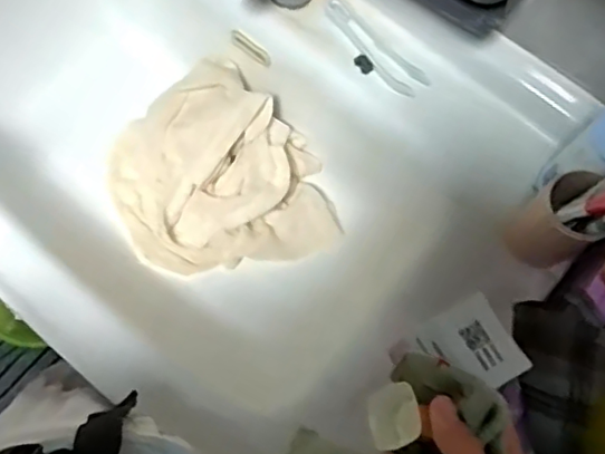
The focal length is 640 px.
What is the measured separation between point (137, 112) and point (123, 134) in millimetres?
35

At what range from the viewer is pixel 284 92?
74.7 centimetres

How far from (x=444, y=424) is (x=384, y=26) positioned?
49.4 centimetres

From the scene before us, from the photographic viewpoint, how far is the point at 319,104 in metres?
0.748

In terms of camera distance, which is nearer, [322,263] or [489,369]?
[489,369]

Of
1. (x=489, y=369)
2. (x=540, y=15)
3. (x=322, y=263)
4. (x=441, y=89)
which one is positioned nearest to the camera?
(x=489, y=369)

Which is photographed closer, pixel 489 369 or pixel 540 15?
pixel 489 369

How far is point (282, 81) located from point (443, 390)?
0.489m

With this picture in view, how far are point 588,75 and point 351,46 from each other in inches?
8.99

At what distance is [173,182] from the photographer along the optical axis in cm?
72.4

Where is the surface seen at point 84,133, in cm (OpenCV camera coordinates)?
(-26.9, -11.6, 76.8)

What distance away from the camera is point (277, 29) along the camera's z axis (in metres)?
0.703

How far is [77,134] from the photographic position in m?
0.766

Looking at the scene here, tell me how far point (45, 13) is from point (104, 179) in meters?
0.206

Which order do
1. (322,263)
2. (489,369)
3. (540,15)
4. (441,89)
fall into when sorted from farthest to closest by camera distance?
(322,263)
(441,89)
(540,15)
(489,369)

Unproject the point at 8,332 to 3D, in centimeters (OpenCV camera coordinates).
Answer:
(-63.5, 22.9, 133.2)

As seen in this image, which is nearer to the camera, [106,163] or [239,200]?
[239,200]

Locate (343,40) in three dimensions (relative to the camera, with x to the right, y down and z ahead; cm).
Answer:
(4.2, -19.7, 68.3)

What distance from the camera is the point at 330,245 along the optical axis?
2.505 feet

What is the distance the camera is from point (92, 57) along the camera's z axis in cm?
75.9

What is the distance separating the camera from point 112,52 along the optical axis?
76.7 cm

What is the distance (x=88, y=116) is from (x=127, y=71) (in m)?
0.073

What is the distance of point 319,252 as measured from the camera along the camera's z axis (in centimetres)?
76.5
